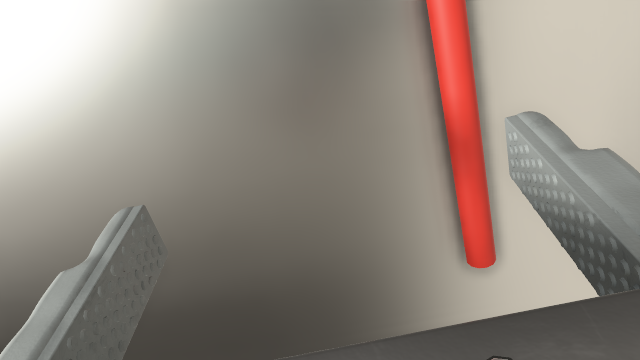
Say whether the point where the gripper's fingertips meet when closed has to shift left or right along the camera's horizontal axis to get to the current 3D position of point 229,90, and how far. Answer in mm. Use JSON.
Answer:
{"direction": "left", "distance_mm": 45}

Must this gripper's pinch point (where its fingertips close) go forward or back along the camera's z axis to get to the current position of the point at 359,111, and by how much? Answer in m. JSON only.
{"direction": "forward", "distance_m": 0.088}

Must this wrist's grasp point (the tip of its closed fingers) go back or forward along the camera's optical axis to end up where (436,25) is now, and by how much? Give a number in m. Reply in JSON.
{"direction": "forward", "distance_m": 0.056}

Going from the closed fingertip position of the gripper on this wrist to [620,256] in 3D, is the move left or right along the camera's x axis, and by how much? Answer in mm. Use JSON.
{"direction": "right", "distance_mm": 52}

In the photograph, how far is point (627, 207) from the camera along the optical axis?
0.305 ft

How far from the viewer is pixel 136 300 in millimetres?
135

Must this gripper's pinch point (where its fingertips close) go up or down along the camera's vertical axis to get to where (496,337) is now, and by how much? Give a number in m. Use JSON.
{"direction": "down", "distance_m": 0.016}

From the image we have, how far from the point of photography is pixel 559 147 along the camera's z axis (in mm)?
119

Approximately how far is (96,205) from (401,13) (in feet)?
0.607

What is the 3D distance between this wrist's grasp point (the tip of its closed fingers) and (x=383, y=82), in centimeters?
9.9

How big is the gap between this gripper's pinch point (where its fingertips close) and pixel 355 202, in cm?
11.4

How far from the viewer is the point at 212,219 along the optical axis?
0.269 metres

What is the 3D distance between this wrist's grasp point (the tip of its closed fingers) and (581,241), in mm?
73

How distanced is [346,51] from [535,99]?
0.311 feet

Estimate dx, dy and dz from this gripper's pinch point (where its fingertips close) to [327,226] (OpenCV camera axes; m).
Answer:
(0.003, 0.023, 0.119)

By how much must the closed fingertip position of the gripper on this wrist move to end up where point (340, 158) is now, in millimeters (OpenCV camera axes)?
(9, -14, 100)

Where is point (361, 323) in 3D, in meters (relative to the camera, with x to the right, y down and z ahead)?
(0.026, 0.089, 0.305)

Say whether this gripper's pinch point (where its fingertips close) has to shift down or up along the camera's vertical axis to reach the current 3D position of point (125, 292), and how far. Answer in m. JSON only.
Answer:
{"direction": "down", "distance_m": 0.027}

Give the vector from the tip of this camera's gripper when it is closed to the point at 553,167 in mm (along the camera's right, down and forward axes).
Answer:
(52, -6, -40)

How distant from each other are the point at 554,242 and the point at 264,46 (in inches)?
7.54
